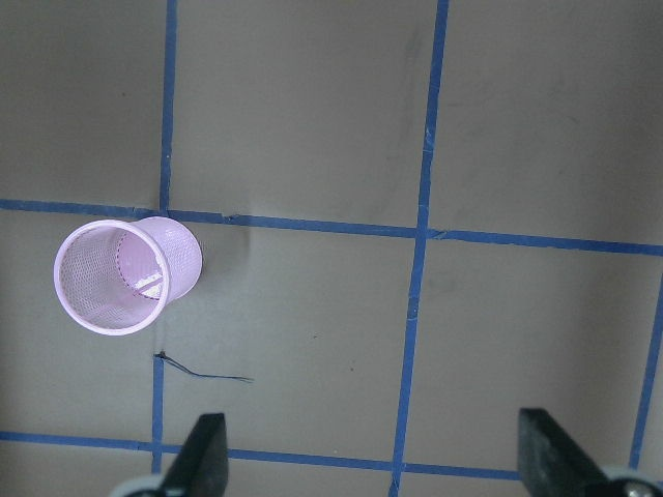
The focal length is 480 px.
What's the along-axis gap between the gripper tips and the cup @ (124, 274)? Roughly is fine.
30 centimeters
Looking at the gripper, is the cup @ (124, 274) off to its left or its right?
left
